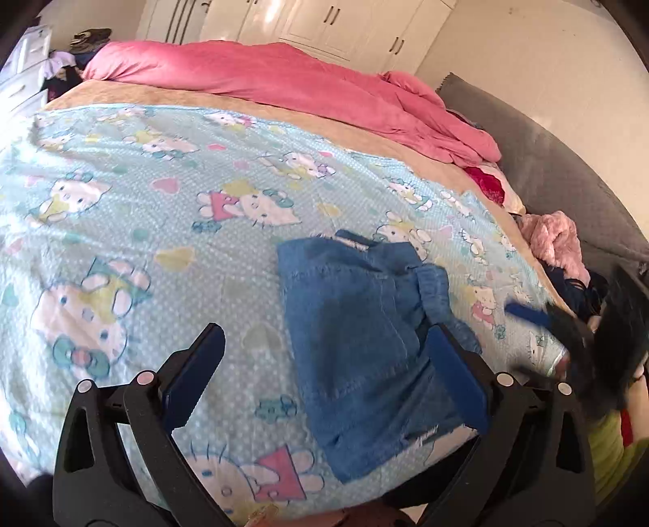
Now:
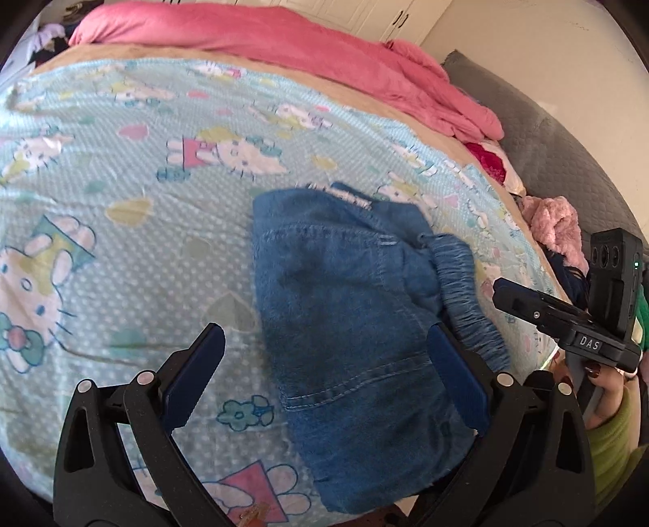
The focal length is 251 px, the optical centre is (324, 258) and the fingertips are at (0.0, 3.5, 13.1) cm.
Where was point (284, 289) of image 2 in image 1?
[309, 315]
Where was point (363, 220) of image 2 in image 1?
[364, 260]
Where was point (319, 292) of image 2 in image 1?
[332, 317]
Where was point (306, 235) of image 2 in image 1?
[323, 273]
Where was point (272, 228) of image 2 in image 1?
[297, 269]
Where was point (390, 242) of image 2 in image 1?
[383, 276]
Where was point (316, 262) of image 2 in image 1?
[331, 293]
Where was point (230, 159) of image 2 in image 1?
[252, 212]
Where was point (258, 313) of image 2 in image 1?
[283, 336]
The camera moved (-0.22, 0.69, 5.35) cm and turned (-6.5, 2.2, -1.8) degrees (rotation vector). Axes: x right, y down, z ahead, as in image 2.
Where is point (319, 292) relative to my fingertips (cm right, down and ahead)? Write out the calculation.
Match in image 1: (332, 317)
Lens distortion: small
Without the rotation = (332, 317) rotated by (6.5, -2.2, 1.8) degrees = (321, 288)
Disparity in y = 288 - 292 = -4 px, too small to triangulate
Estimated depth ≈ 13.2 cm
Right of the camera = (x - centre x) × depth / focal length = (319 - 324) × 13.2 / 251 = -0.3 cm
Down from the camera = (y - centre y) × depth / focal length = (292 - 258) × 13.2 / 251 = 1.8 cm
From the fingertips = (right, down, depth) - fingertips = (-0.3, 1.8, 13.2) - (0.0, 3.5, 13.1) = (-0.3, -1.7, 0.1) cm
Between the fingers? maybe
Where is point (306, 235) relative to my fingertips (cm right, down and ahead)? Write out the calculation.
Match in image 1: (323, 273)
Lens distortion: small
Without the rotation = (323, 273) rotated by (6.5, -2.2, 1.8) degrees = (313, 244)
Disparity in y = 244 - 235 = 9 px, too small to triangulate
Estimated depth ≈ 14.7 cm
Right of the camera = (x - centre x) × depth / focal length = (306 - 324) × 14.7 / 251 = -1.1 cm
Down from the camera = (y - centre y) × depth / focal length = (235 - 258) × 14.7 / 251 = -1.3 cm
From the fingertips = (right, down, depth) - fingertips = (-1.1, -1.3, 14.7) - (0.0, 3.5, 13.1) = (-1.1, -4.8, 1.6) cm
Between the fingers? no
